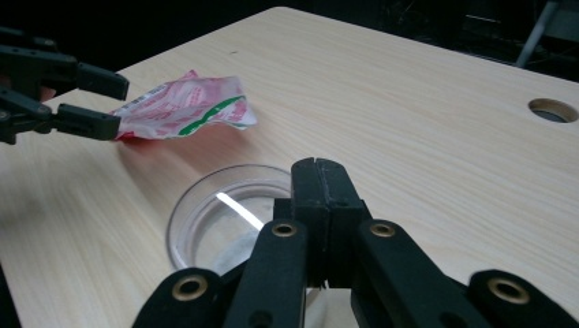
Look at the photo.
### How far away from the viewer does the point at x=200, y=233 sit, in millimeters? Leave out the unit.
164

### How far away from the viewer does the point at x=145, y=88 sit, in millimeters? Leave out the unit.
446

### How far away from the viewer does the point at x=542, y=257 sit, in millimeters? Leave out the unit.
226

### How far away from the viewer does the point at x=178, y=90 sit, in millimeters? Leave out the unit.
349

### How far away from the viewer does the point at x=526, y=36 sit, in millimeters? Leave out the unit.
1554

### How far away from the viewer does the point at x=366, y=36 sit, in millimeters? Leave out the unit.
524

